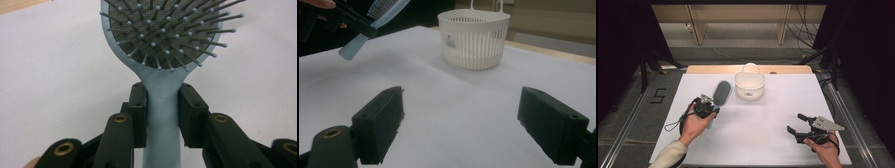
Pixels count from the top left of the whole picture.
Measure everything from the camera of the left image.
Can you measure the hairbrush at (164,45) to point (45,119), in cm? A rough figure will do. Approx. 18 centimeters
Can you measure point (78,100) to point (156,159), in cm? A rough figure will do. Approx. 14 centimeters
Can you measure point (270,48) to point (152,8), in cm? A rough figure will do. Approx. 24 centimeters
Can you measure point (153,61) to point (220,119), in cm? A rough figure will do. Approx. 4 centimeters
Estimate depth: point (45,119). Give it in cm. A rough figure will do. Approx. 18 centimeters
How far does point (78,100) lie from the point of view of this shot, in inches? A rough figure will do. Approx. 8 inches
